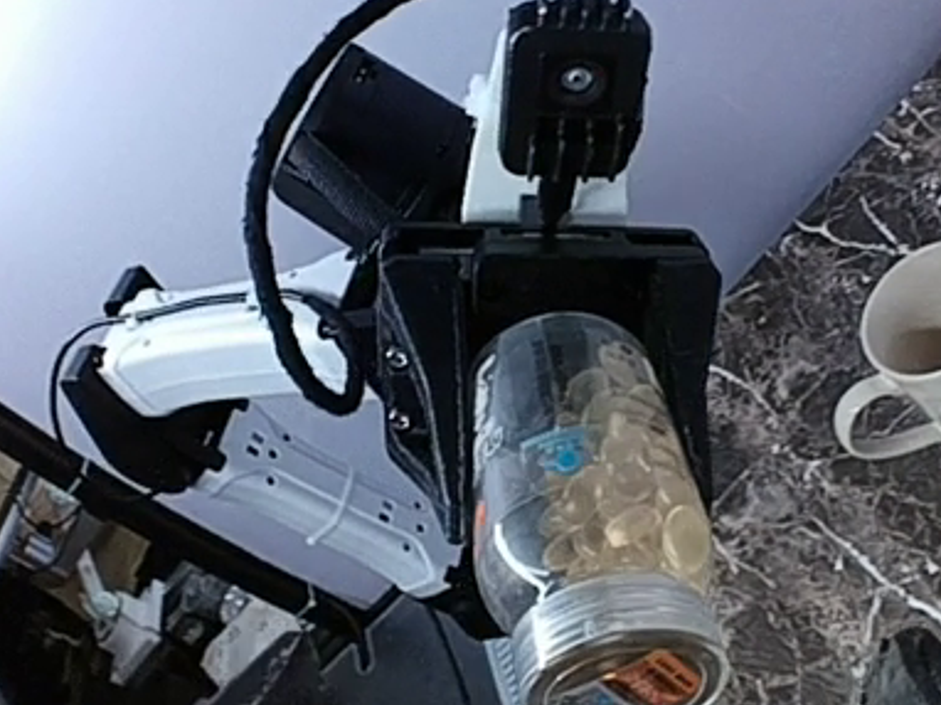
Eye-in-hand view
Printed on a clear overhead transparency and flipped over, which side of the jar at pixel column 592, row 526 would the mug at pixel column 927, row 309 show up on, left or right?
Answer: Left
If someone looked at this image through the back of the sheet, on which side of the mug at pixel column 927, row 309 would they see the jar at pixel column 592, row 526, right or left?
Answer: Right
